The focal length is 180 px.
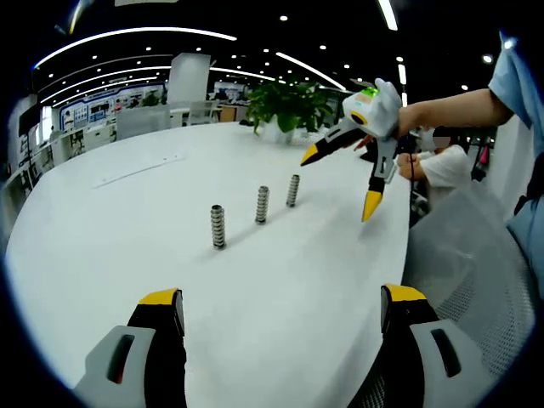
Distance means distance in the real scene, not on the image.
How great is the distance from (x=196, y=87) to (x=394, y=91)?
18.802 feet

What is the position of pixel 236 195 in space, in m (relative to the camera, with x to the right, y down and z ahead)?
(-0.079, -0.019, 0.330)

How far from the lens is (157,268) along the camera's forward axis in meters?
0.169

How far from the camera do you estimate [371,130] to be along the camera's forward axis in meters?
0.218

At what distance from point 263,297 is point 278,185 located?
0.856 feet

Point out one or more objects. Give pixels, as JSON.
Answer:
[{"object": "seated person", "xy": [441, 161]}]

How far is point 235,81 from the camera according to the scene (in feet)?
16.779

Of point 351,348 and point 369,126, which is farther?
point 369,126

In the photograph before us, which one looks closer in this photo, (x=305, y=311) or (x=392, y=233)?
(x=305, y=311)

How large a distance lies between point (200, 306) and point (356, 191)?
1.393 ft

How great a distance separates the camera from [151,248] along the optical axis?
18.9 centimetres

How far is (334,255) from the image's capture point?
0.237 metres

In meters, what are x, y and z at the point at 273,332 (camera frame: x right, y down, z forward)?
(-0.006, 0.117, 0.137)

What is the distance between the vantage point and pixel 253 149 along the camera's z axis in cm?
61.2

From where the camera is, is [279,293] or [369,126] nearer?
[279,293]

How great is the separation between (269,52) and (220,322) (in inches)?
246.33

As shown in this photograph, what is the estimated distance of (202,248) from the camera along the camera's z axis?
21.1 centimetres

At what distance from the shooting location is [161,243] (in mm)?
201
